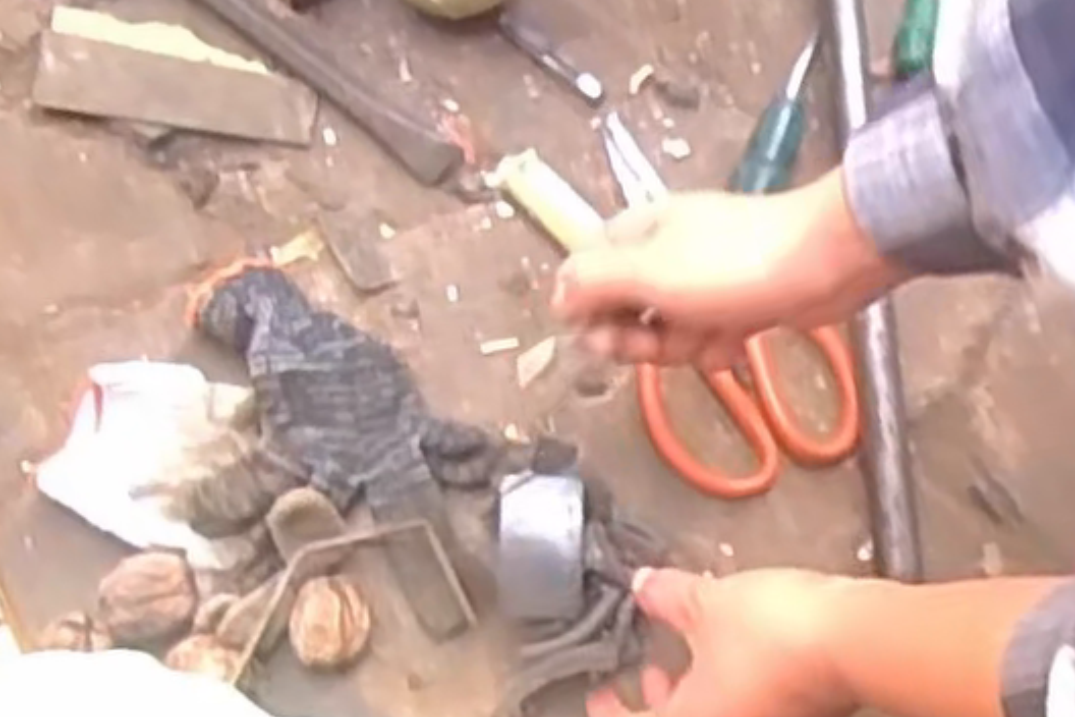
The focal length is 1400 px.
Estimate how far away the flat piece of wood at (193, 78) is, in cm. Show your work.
Opposite edges: (38, 54), (317, 101)
Physical size ≈ 14.1 cm
Size in the image = √((317 − 38)² + (101 − 54)²) = 283 px
Distance from the camera = focal length × physical size ÷ size in the image = 1400 × 14.1 ÷ 283 = 69.8 cm
